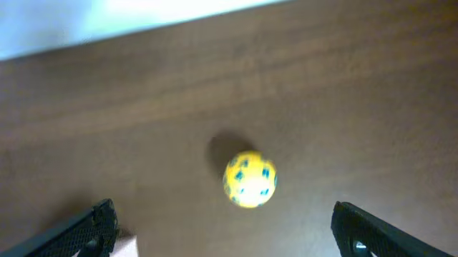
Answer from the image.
the ball lateral displacement from the jaws ... Right by 1.0 inches.
the ball along-axis distance ahead of gripper ... 5.9 inches.
